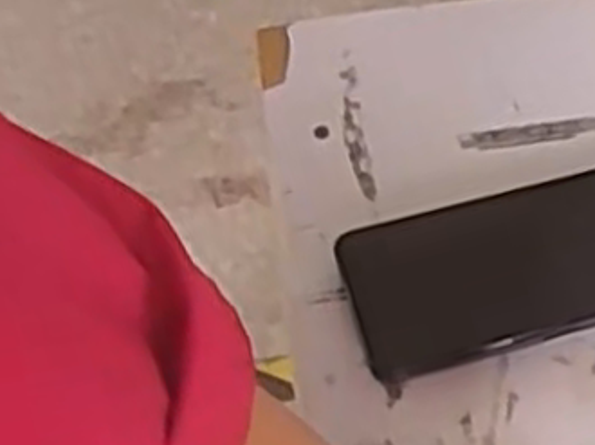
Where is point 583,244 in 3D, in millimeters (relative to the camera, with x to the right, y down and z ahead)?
(135, 10, 561)

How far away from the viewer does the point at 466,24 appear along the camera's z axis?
0.649 meters

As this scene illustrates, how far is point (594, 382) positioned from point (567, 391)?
1.4 centimetres

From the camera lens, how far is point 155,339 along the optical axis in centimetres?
37.9

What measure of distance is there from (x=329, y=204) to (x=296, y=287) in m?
0.048

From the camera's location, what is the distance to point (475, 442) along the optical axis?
0.537m

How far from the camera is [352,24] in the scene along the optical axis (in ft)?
2.153

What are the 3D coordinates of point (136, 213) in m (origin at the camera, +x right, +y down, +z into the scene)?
(-0.053, -0.003, 0.414)

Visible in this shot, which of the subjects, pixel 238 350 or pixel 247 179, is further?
pixel 247 179

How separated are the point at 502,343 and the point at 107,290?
0.770 ft

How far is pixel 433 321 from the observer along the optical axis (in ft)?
1.818

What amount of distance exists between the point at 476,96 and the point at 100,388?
0.336 metres

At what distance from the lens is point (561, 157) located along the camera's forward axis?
0.596 m

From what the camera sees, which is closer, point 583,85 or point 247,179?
point 583,85

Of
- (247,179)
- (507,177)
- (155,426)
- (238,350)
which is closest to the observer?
(155,426)

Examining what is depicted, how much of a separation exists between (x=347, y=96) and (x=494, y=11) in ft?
0.311

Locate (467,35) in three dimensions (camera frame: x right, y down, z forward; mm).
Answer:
(91, -100, 644)

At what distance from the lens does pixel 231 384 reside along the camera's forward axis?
38.8 cm

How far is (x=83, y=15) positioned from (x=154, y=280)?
1.431 meters

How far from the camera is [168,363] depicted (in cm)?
37.5

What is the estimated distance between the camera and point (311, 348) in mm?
566

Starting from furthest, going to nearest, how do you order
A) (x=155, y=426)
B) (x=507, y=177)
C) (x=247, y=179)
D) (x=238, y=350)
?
(x=247, y=179) > (x=507, y=177) > (x=238, y=350) > (x=155, y=426)
